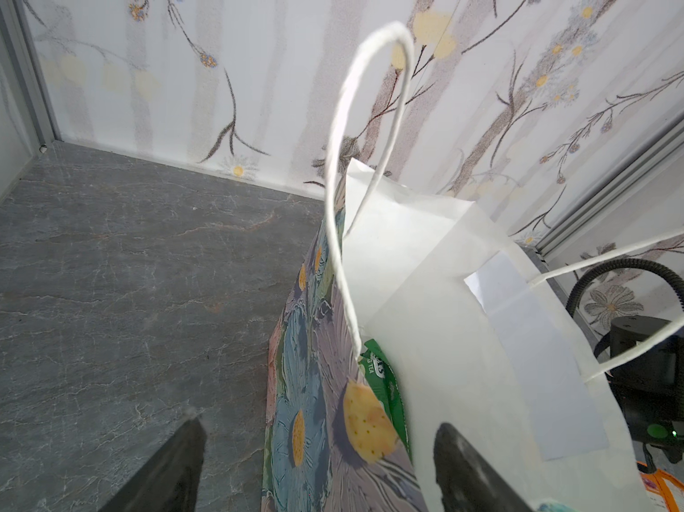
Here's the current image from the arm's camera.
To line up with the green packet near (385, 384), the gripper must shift right.
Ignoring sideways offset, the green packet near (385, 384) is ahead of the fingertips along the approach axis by 7 in.
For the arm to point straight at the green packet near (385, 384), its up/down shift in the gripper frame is 6 in down.
